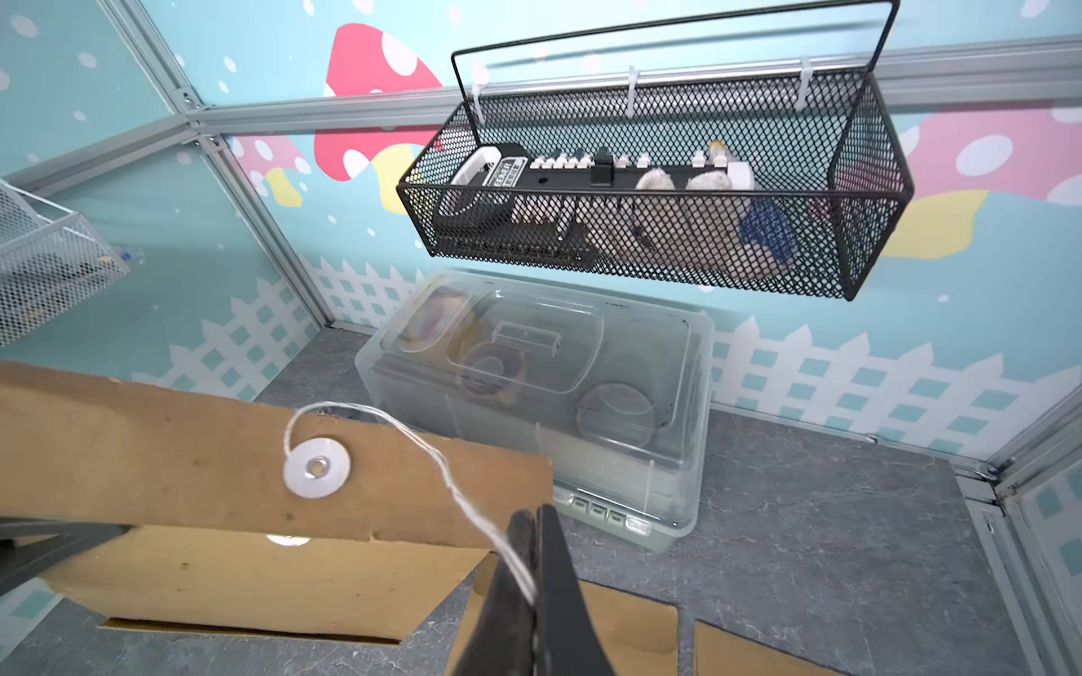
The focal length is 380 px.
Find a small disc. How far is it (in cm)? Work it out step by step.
Location: (317, 463)
Opposite edges: (303, 442), (329, 494)
Size in the image = sqrt((329 - 303)**2 + (494 - 442)**2) = 58 px
True size ~ 2.3 cm
Distance = focal length * true size / size in the image = 380 * 2.3 / 58 = 15.1 cm
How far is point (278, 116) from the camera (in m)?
0.541
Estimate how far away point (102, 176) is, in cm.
53.4
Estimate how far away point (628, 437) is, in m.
0.352
